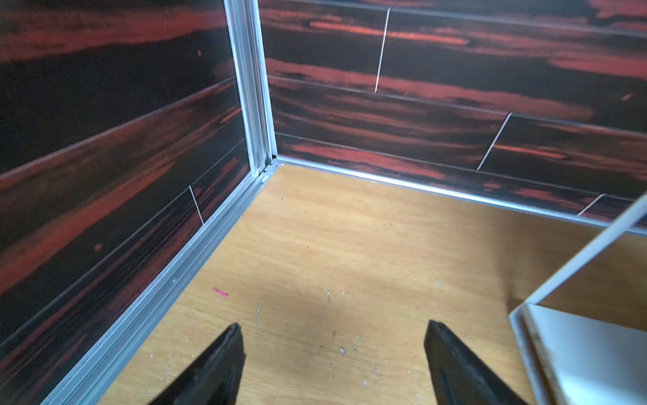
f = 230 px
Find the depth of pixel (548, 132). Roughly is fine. 37 centimeters
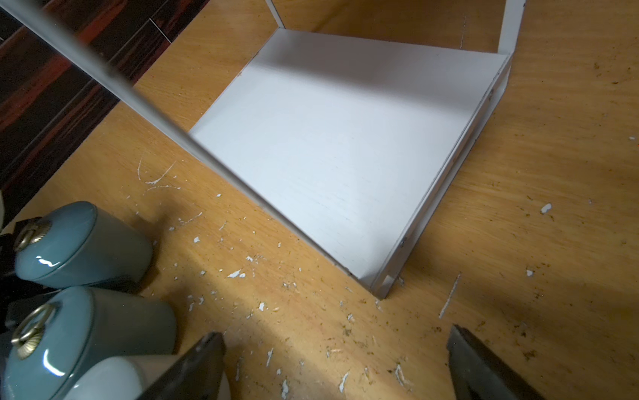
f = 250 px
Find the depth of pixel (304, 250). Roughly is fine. 23 centimeters
